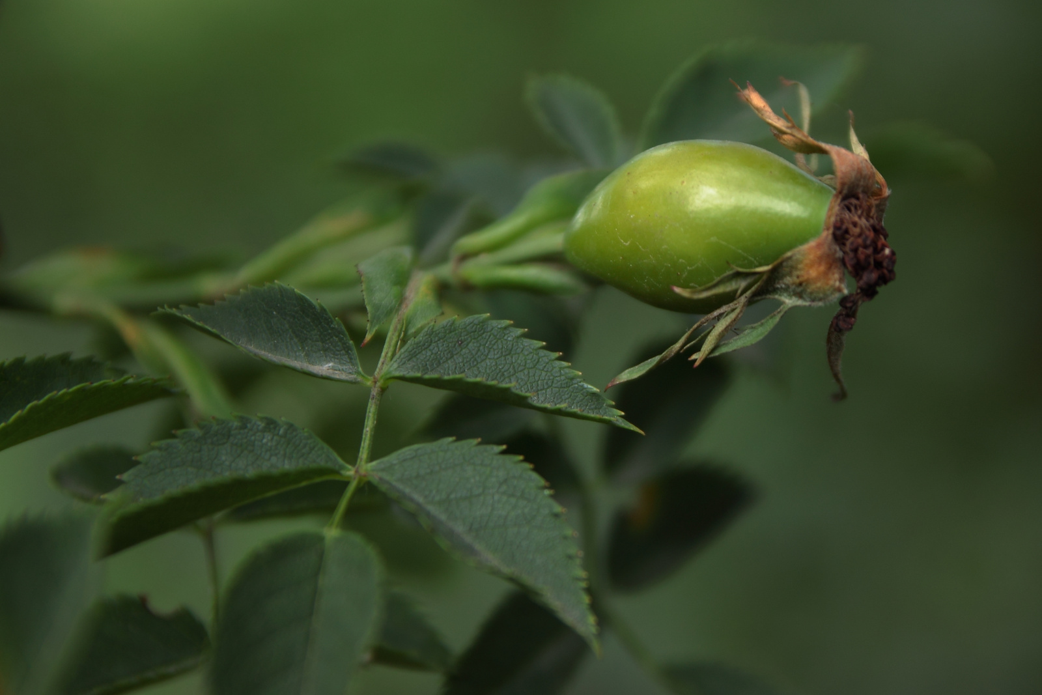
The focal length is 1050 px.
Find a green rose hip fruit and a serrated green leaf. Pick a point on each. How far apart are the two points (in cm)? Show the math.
Green rose hip fruit: pixel (737, 236), depth ≈ 7.2 cm
Serrated green leaf: pixel (498, 370), depth ≈ 7.1 cm
Difference in the image plane ≈ 1.9 cm
Depth difference = 7.2 - 7.1 = 0.1 cm
Straight-line distance = sqrt(difference in the image plane^2 + depth difference^2) = sqrt(1.9^2 + 0.1^2) = 1.9 cm
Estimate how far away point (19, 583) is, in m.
0.066
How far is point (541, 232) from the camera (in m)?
0.091
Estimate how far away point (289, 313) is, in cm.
7.4
